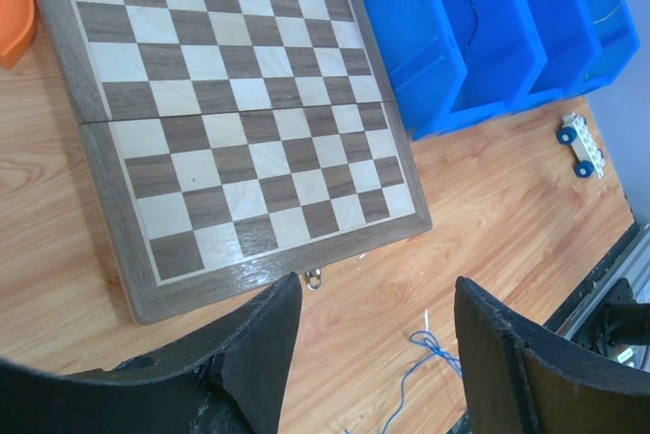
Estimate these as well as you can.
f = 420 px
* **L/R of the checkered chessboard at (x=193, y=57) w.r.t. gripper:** Left
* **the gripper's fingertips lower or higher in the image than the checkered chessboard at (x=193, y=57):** Lower
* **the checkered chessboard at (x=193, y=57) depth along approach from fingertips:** 23.9cm
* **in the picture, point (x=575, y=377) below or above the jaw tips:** Below
